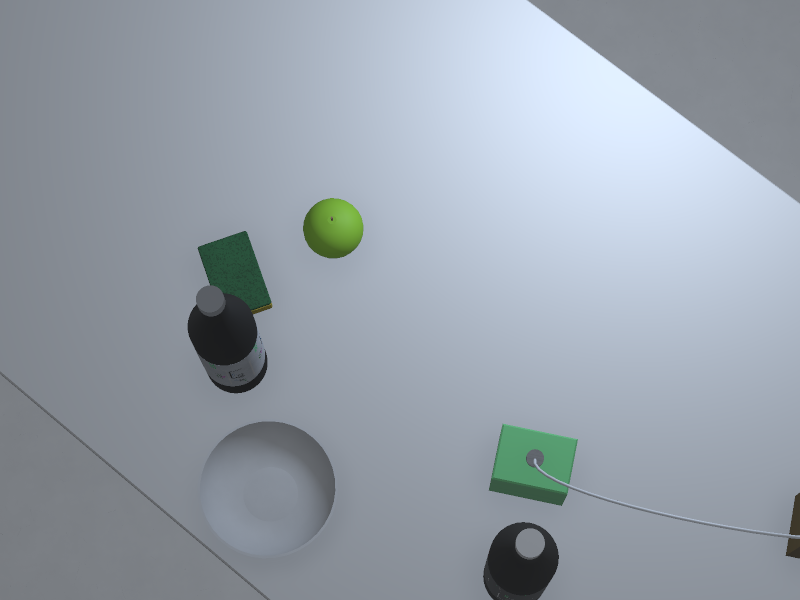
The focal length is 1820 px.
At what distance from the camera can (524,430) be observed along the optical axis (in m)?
2.119

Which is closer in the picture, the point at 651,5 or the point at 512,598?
the point at 512,598

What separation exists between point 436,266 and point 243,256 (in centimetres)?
24.0

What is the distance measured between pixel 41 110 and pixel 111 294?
26.3 centimetres

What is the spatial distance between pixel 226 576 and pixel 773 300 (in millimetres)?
1102

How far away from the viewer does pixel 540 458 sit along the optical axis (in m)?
2.105

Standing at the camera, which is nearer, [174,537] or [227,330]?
[227,330]

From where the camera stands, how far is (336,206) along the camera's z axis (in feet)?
7.272

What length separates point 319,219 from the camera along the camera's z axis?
2.210m

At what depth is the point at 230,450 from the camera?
218.0 centimetres

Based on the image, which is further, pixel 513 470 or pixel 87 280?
pixel 87 280

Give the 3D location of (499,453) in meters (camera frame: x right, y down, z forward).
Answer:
(0.116, 0.178, 2.112)

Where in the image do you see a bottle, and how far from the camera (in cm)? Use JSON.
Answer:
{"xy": [227, 340], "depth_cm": 202.1}

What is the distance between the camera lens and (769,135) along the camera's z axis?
3.120 meters

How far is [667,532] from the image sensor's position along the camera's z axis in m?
2.174

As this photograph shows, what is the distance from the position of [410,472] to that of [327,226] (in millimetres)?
314

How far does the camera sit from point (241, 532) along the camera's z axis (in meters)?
2.165

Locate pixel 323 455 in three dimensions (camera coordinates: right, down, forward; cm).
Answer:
(-9.1, 18.5, 216.4)
